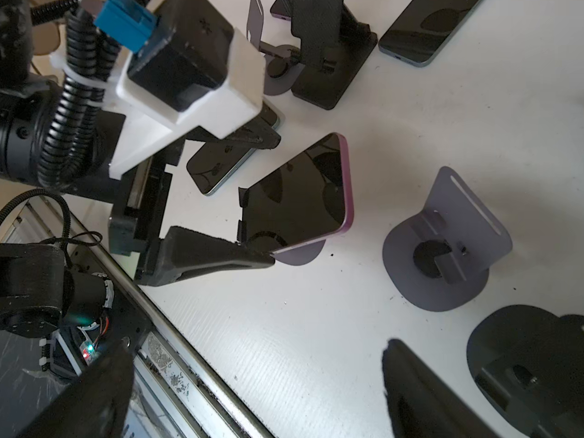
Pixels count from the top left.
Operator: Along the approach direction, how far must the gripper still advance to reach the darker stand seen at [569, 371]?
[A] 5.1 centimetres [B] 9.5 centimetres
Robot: [A] 5.1 centimetres
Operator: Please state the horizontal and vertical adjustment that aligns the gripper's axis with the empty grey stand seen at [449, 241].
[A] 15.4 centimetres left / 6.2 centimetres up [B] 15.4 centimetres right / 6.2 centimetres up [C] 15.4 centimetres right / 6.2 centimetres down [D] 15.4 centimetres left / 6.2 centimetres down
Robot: [C] 15.4 centimetres right / 6.2 centimetres down
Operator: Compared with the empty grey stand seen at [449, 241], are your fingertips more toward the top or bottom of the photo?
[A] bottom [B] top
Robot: [A] bottom
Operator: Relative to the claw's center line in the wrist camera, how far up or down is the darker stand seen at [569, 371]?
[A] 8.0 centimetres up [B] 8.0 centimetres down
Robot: [B] 8.0 centimetres down
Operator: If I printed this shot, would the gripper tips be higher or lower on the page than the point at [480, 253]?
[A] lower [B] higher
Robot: [A] lower
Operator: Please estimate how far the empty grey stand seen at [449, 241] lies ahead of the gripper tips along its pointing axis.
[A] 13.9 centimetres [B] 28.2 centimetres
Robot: [A] 13.9 centimetres
